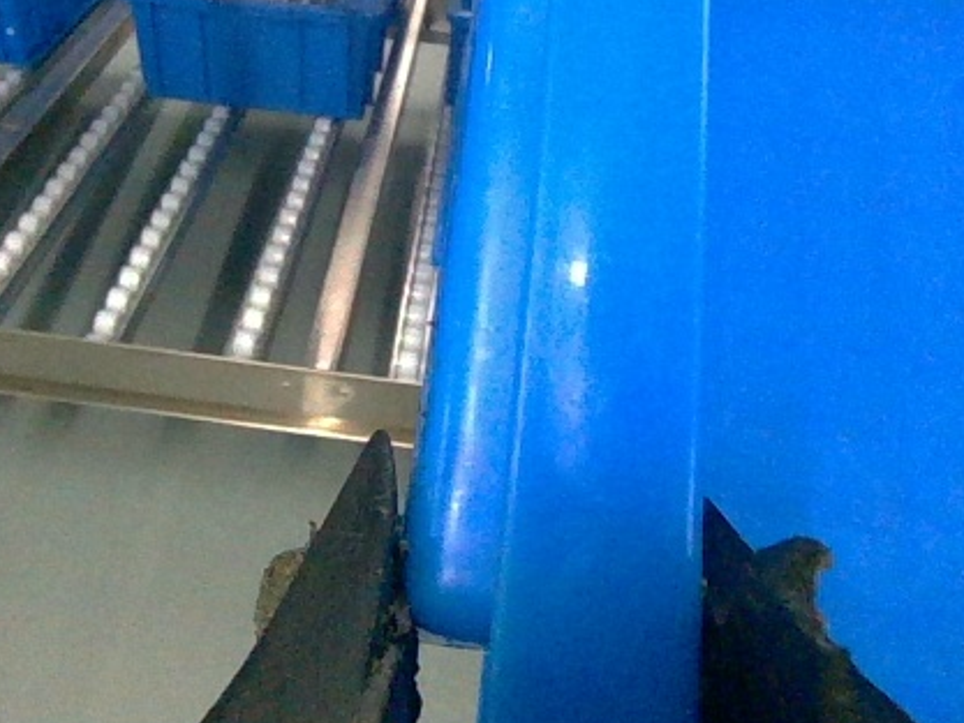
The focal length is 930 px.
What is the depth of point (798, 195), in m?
0.263
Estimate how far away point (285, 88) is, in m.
1.190
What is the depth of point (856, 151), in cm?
26.9
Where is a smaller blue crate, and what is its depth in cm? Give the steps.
Position in the image: (243, 51)
Endpoints: (137, 22), (383, 51)
Apparent span = sqrt((383 - 137)**2 + (51 - 22)**2) = 248 px
Actual span ~ 30.3 cm
Depth = focal length * actual span / apparent span = 930 * 30.3 / 248 = 113.6 cm
